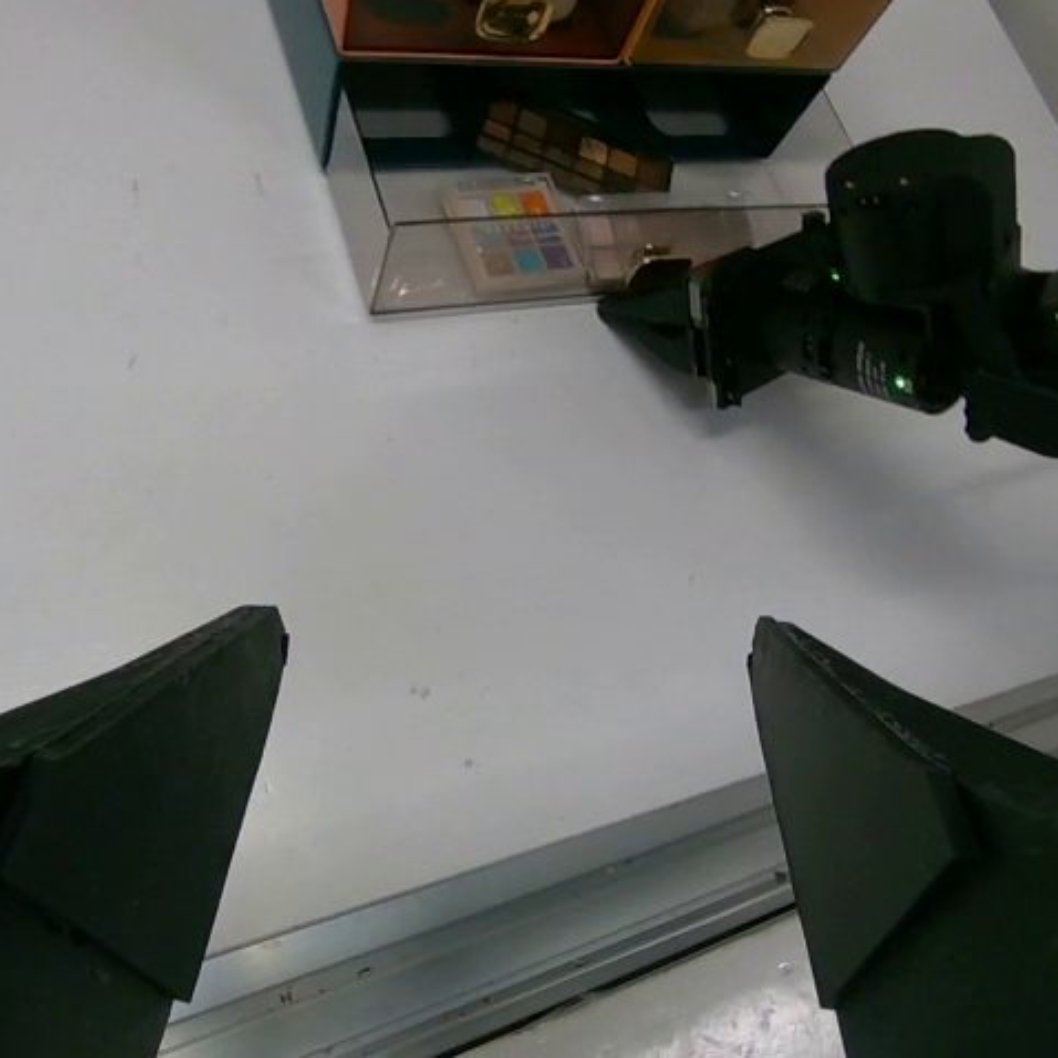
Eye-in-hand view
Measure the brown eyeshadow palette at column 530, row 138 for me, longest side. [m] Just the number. 0.118
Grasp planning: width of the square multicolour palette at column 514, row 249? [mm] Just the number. 59
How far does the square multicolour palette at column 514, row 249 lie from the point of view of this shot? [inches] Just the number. 19.1
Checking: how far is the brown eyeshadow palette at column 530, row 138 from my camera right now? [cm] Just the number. 54.7
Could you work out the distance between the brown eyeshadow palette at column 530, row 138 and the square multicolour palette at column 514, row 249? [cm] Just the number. 11.0
